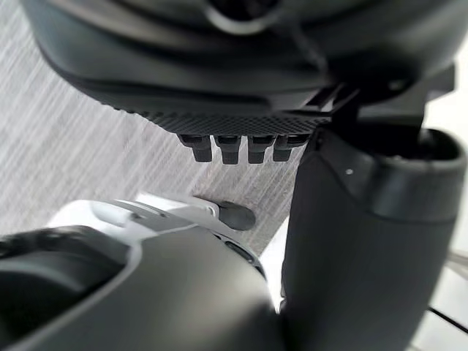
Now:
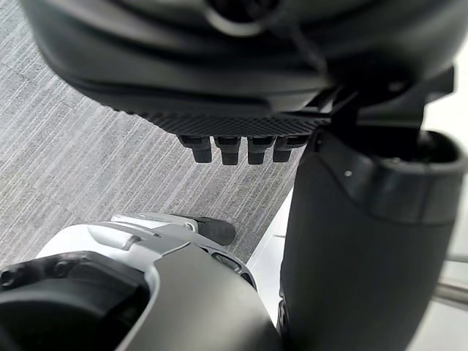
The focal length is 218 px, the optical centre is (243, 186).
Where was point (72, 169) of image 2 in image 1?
[96, 153]
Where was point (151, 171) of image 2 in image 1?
[172, 156]
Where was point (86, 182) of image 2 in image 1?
[111, 166]
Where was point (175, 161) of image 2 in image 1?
hidden
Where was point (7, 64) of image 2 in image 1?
[20, 41]
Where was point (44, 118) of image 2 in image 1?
[64, 100]
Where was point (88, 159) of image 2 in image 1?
[111, 143]
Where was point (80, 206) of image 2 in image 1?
[107, 189]
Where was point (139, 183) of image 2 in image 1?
[161, 168]
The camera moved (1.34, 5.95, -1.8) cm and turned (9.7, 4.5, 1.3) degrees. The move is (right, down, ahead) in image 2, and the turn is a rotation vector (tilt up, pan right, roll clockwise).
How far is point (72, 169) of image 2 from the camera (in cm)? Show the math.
Match in image 1: (96, 153)
Lens distortion: small
Corrected for the turn = (96, 153) rotated by (-9.7, -4.5, -1.3) degrees = (71, 193)
Shift in y = 193 − 169 = 24 px
Pixels from centre = 193 − 186 = 7 px
Depth = (focal length × move down − pixels from centre × move ahead) / shift = (218 × 5.95 − 7 × (-1.8)) / 24 = (1297.1 − (-12.6)) / 24 = 1309.7 / 24 = 54.6 cm
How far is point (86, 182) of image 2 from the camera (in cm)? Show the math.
Match in image 1: (111, 166)
Lens distortion: small
Corrected for the turn = (111, 166) rotated by (-9.7, -4.5, -1.3) degrees = (86, 206)
Shift in y = 206 − 182 = 24 px
Pixels from centre = 206 − 186 = 20 px
Depth = (focal length × move down − pixels from centre × move ahead) / shift = (218 × 5.95 − 20 × (-1.8)) / 24 = (1297.1 − (-36)) / 24 = 1333.1 / 24 = 55.5 cm
